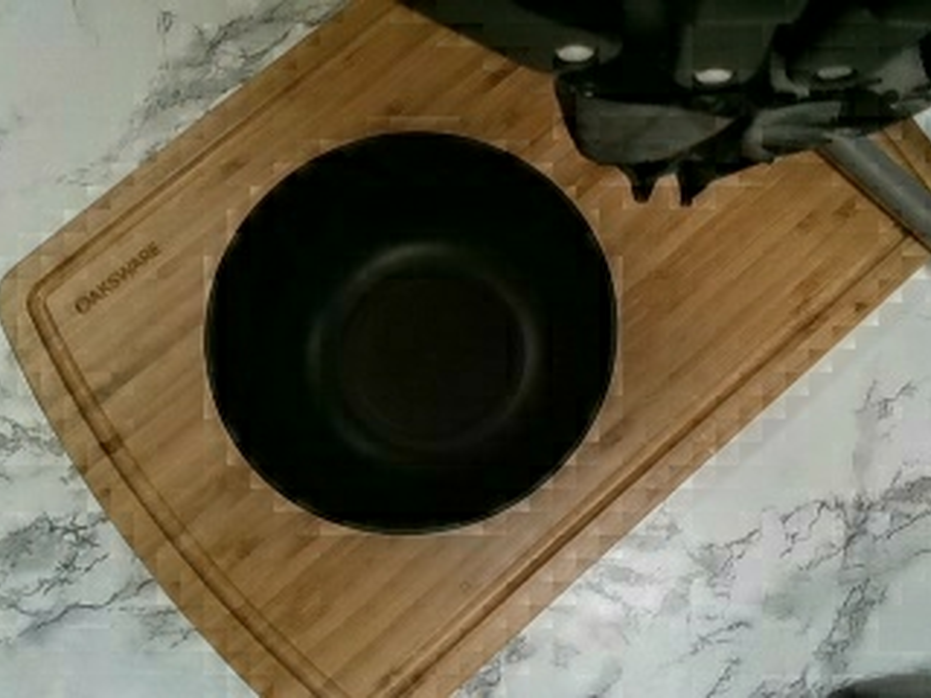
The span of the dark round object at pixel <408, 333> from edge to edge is 16.7 centimetres.
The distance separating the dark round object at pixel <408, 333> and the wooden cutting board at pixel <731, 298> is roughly 15.6 centimetres.
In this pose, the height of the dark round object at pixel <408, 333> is 8.2 centimetres.
